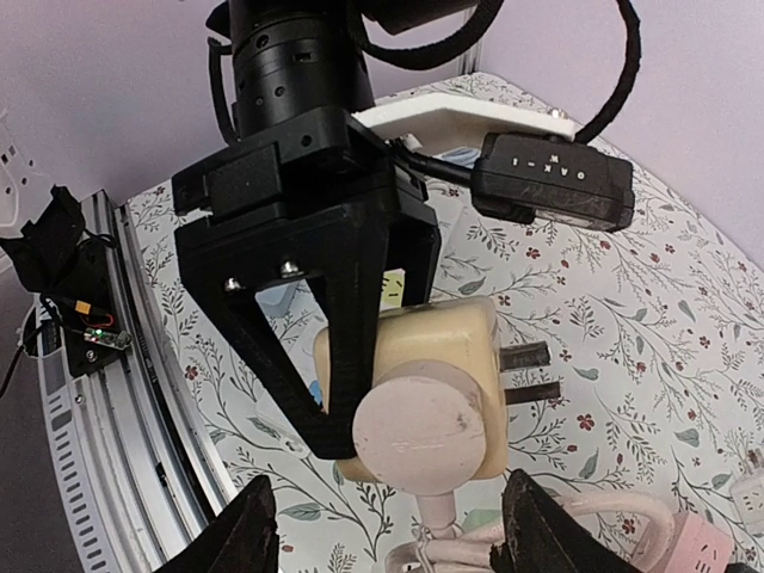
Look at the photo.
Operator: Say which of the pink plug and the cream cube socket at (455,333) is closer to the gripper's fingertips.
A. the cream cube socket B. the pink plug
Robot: A
